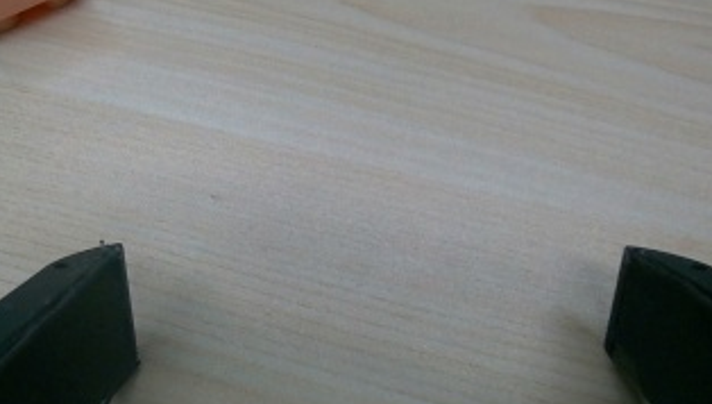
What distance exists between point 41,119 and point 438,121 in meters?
0.100

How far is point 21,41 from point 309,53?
81 mm

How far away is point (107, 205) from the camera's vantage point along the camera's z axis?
0.109 meters

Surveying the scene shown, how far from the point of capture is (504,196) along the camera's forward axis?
11.6 centimetres

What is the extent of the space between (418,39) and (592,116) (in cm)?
5.0

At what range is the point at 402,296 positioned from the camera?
10.3 cm

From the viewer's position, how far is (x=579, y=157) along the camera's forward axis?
12.3cm

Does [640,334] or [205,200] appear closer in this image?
[640,334]

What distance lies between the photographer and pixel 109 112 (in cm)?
12.3

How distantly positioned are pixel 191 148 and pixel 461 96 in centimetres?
7.0

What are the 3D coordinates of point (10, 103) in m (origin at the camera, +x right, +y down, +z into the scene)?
(-0.089, -0.026, 0.123)

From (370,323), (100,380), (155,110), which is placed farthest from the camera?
(155,110)

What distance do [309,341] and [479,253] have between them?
41 mm

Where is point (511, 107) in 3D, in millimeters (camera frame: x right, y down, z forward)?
(39, -24, 130)

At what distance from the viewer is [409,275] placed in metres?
0.105

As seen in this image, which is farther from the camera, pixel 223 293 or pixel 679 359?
pixel 223 293

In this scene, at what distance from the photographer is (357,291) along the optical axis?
4.04 inches

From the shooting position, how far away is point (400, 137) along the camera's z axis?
0.123 meters

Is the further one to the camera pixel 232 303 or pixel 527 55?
pixel 527 55

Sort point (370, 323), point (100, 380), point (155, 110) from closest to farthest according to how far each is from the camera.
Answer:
point (100, 380) < point (370, 323) < point (155, 110)

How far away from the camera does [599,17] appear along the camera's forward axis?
14.8 centimetres

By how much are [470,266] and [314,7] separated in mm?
88

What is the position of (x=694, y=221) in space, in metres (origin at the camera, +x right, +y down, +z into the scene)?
(0.077, 0.005, 0.116)
